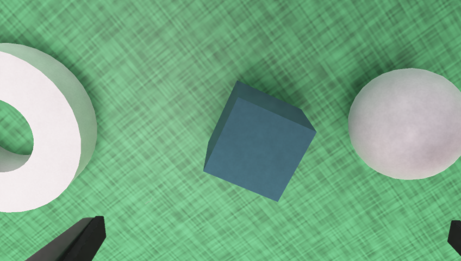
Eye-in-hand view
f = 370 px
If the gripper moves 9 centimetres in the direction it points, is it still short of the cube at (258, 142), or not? no
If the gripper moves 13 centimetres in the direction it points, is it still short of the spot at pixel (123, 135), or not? no
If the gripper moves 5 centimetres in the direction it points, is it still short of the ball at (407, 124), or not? no
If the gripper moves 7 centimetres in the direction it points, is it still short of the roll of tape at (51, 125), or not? no
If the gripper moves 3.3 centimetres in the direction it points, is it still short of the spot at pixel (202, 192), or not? yes
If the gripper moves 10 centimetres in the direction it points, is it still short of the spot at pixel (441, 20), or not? no
